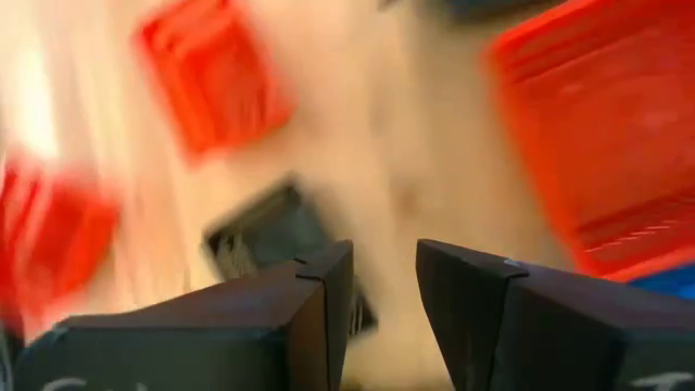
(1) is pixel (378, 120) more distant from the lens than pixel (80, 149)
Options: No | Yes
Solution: No
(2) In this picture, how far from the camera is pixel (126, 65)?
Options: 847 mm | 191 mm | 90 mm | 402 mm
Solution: 402 mm
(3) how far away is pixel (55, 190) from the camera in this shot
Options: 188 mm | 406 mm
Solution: 406 mm
